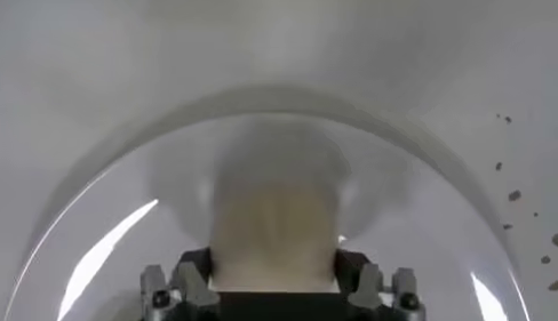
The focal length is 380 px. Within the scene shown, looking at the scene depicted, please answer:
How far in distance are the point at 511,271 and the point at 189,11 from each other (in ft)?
0.843

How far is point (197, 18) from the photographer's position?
0.235m

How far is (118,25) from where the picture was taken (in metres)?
0.233

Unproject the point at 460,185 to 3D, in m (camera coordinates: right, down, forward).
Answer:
(0.113, 0.016, 0.242)

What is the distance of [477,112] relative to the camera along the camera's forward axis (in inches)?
9.66

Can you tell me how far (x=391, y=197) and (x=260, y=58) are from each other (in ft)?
0.388

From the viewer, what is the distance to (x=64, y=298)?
0.219 metres

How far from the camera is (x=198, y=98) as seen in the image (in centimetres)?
23.4

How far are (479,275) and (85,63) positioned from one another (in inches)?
11.06

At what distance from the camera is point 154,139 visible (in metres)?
0.220

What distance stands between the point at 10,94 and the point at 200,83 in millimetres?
122

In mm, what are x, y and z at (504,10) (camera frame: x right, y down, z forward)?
(143, -95, 248)

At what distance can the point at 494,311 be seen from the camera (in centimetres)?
23.8

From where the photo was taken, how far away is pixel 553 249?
248 millimetres

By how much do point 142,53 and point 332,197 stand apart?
14.9 centimetres

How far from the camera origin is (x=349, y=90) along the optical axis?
9.43 inches

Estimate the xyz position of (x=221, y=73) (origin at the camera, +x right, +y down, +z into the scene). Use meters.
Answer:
(-0.037, -0.055, 0.235)
